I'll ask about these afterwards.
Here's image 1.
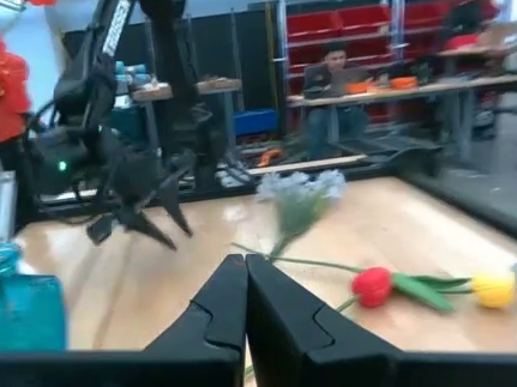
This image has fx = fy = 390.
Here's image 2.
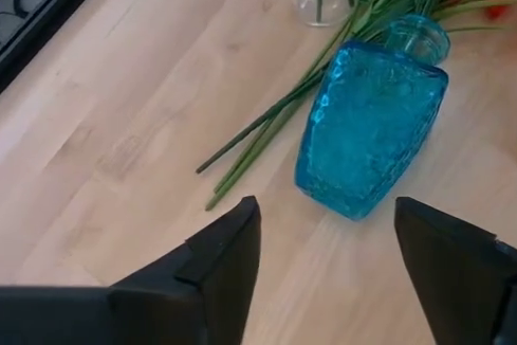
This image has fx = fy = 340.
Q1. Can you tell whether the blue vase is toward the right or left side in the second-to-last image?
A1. Left.

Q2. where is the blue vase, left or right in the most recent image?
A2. Right.

